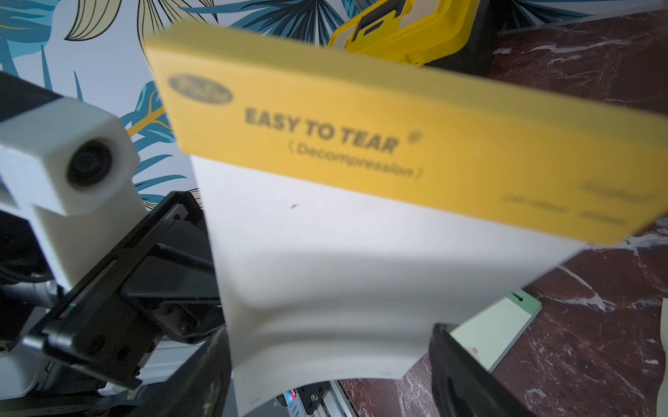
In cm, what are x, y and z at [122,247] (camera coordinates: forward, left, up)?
(13.3, 11.6, -2.2)

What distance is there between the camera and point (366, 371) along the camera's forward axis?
13.4cm

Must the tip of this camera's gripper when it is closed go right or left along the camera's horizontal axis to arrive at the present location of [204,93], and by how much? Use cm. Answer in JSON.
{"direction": "left", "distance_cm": 2.4}

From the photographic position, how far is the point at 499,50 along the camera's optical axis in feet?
1.516

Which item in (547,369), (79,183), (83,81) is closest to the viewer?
(79,183)

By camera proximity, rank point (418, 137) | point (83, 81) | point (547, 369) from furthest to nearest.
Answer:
point (83, 81) → point (547, 369) → point (418, 137)

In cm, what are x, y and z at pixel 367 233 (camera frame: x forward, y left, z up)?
(6.4, -1.1, -0.7)

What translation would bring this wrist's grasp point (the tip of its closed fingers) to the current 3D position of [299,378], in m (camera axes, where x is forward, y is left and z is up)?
(0.037, 0.017, -0.040)

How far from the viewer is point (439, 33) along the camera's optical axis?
0.360 meters

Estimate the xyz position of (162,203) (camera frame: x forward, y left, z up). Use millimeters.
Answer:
(157, 111, 1)

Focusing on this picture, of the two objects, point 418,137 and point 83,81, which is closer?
point 418,137

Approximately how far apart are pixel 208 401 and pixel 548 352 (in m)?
0.375

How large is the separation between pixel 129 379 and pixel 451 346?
16.0 centimetres

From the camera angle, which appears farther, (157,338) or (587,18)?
(587,18)

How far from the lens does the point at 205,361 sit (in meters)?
0.076

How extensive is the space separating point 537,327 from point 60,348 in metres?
0.429

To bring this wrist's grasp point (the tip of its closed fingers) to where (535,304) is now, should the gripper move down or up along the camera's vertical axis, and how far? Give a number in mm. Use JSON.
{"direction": "down", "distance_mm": 63}

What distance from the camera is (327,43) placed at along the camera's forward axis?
24.70 inches

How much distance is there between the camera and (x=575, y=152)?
4.3cm

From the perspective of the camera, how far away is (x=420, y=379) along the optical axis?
1.168 ft

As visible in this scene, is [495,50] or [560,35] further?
[495,50]

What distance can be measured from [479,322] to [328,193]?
0.368 metres

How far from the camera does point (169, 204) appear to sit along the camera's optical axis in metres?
0.159

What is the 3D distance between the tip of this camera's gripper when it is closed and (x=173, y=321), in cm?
9.7

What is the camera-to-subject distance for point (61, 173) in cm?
8.5

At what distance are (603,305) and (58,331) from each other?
1.495 ft

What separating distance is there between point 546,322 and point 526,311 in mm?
25
